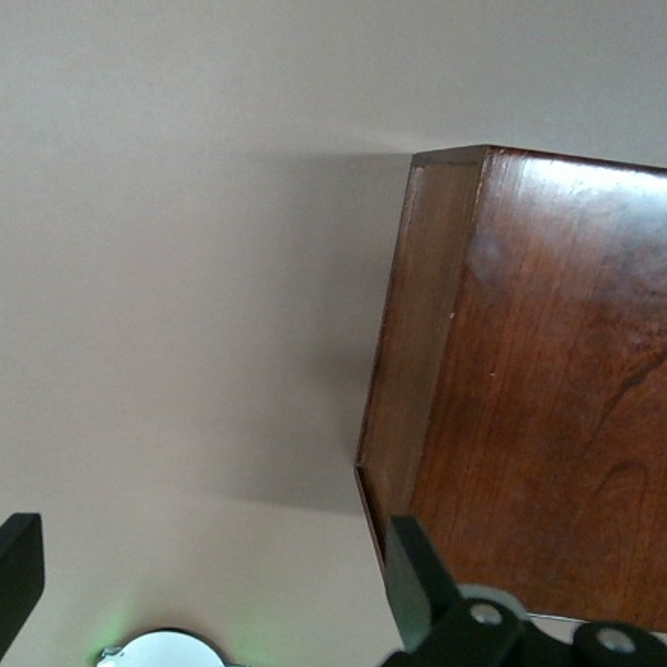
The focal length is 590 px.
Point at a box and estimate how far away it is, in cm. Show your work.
Pixel: (564, 395)
Edges: (531, 610), (593, 160)
Size in the image = sqrt((593 - 531)^2 + (610 - 160)^2) = 454 px
Actual size: about 33.8 cm
Depth = focal length * actual size / size in the image = 590 * 33.8 / 454 = 43.9 cm
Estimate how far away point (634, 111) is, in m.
0.558
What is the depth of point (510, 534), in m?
0.440
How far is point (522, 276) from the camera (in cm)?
39.2
